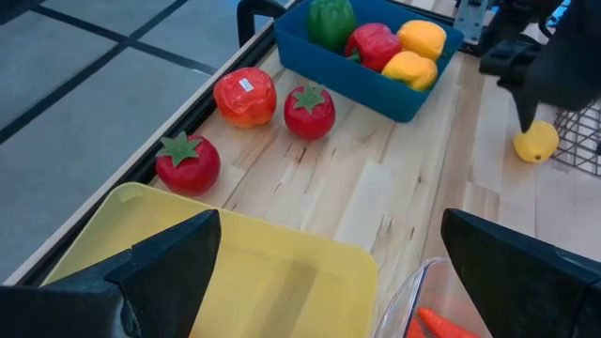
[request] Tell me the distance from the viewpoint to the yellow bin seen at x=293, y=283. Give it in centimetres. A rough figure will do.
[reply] Roughly 31 cm
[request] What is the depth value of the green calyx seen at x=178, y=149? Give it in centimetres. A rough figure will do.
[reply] Roughly 32 cm
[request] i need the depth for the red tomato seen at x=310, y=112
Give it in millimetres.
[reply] Roughly 369 mm
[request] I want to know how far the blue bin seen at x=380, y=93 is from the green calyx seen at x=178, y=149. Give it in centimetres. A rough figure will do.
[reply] Roughly 28 cm
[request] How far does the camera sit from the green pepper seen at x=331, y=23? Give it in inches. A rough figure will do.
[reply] Roughly 19 in
